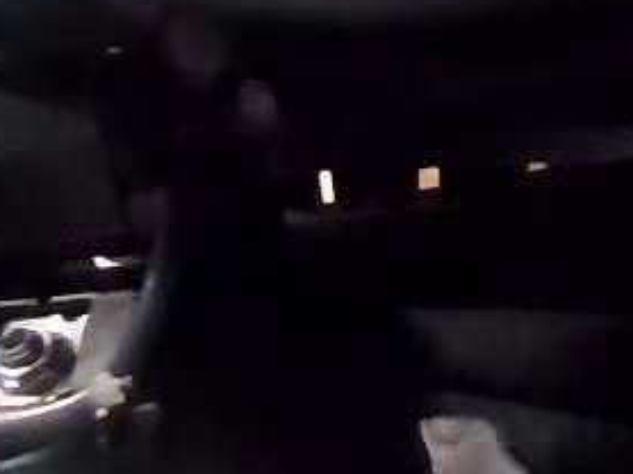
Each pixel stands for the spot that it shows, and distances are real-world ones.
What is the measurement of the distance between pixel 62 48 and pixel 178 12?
0.45 inches

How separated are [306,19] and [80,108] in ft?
0.07

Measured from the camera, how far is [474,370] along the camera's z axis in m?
0.11

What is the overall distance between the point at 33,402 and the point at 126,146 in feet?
0.07

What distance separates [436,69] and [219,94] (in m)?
0.02

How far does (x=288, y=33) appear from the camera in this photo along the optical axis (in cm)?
5.9

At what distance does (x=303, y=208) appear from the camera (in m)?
0.11

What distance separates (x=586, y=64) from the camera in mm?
63

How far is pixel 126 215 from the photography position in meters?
0.06

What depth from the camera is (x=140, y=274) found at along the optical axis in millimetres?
63

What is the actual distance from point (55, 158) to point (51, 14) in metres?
0.01

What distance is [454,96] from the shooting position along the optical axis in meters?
0.06

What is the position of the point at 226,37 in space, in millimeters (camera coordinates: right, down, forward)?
(-7, -17, 60)

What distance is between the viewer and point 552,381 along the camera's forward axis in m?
0.10

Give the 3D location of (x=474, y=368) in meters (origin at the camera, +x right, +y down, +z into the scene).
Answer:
(0.025, 0.021, 0.109)

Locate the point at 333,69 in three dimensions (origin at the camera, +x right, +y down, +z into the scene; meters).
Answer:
(0.002, -0.015, 0.062)

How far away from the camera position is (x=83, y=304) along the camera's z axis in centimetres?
6.4
